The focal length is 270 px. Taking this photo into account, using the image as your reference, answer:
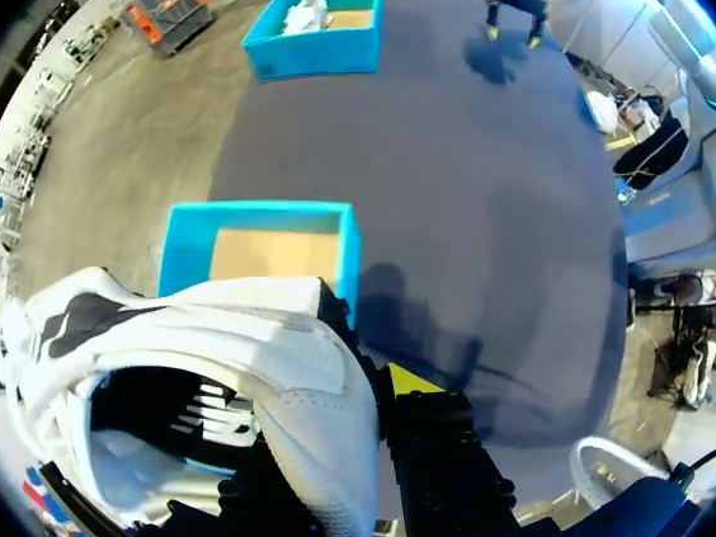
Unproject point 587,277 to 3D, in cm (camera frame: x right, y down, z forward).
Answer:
(47.5, 2.2, 40.8)

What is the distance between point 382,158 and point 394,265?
20.7 cm

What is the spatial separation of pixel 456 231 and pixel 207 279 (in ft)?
1.566

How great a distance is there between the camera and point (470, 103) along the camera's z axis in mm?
479

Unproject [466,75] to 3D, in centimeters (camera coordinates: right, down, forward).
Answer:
(26.1, -47.1, 49.1)

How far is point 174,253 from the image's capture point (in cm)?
37.3

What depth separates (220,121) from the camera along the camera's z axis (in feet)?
4.663

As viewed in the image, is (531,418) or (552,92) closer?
(531,418)

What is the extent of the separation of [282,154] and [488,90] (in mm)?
501

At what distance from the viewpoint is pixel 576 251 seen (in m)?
0.417

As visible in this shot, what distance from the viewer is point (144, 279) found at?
134.0 centimetres

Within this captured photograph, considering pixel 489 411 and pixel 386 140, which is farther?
pixel 386 140

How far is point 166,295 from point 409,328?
41.1cm

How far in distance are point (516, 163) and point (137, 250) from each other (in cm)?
205.0

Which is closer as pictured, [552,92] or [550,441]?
[550,441]

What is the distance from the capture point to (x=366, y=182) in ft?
1.555

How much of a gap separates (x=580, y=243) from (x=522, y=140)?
0.257 metres

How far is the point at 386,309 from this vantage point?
0.442 meters

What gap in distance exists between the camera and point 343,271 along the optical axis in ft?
1.047

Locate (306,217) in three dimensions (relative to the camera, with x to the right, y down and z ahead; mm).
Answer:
(-72, -71, 368)

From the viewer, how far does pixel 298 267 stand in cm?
45.9
